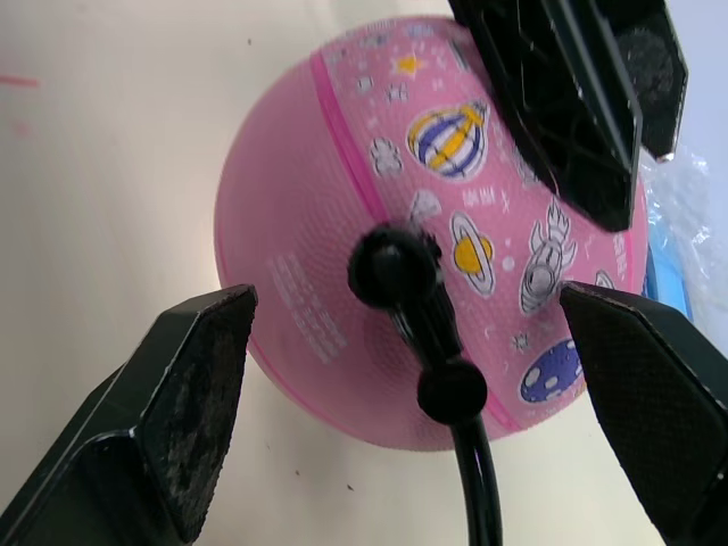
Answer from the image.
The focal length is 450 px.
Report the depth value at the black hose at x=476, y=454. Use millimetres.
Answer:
Depth: 91 mm.
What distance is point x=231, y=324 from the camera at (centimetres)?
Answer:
8.5 cm or so.
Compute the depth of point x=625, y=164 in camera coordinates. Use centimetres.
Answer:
About 9.6 cm.
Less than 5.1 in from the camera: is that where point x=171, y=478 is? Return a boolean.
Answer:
true
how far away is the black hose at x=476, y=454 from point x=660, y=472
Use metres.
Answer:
roughly 0.033 m
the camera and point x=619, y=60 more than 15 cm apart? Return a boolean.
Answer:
false
